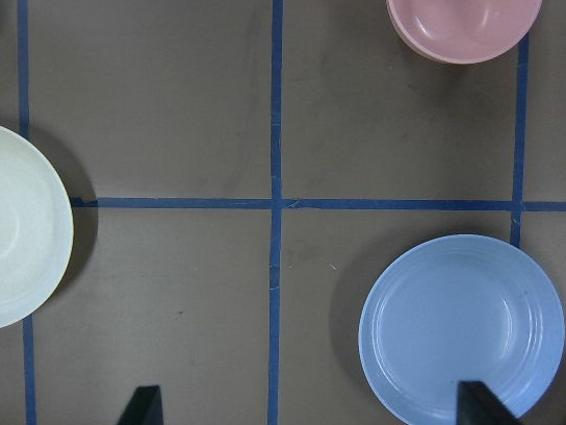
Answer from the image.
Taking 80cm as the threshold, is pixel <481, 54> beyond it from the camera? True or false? false
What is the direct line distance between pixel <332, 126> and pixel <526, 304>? 26.0cm
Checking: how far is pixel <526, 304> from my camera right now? 48.2cm
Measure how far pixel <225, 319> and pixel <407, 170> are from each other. 23.3cm
